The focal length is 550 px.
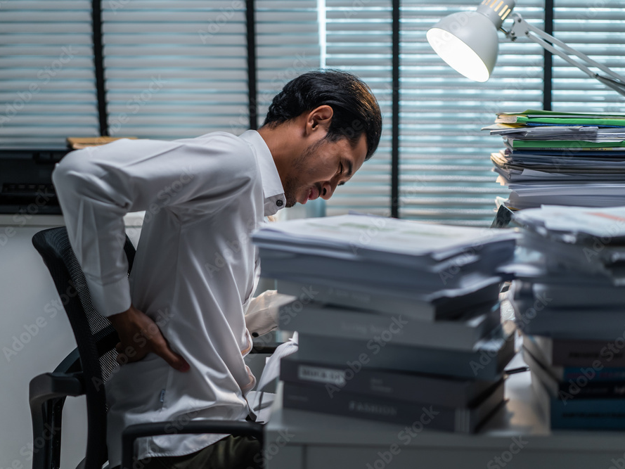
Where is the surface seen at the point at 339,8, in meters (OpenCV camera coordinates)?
(0.12, -1.01, 2.47)

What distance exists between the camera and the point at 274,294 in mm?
1546

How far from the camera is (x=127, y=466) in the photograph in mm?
957

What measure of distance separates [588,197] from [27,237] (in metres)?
1.84

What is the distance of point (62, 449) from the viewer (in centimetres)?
202

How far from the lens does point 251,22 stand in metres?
2.50

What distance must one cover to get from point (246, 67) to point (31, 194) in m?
1.08

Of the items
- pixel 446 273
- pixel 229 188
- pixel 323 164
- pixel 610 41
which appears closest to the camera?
pixel 446 273

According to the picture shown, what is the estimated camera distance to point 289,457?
68 centimetres

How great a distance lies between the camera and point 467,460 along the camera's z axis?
67cm

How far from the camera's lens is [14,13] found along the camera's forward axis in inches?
99.1

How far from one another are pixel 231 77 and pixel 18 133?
105cm

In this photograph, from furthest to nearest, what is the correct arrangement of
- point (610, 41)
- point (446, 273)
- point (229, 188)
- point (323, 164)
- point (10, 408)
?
point (610, 41) → point (10, 408) → point (323, 164) → point (229, 188) → point (446, 273)

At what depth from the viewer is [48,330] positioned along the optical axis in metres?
2.00

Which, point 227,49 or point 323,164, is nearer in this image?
point 323,164

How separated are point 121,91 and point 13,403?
1.41m

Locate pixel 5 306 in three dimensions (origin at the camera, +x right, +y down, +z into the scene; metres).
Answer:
(-1.12, 0.26, 2.01)

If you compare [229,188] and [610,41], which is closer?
[229,188]

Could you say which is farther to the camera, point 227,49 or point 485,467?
point 227,49

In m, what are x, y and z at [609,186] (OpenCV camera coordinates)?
(0.68, -0.11, 1.26)

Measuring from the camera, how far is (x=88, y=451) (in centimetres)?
112

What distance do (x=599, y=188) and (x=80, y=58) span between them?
7.40 ft

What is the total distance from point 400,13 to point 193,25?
0.93m
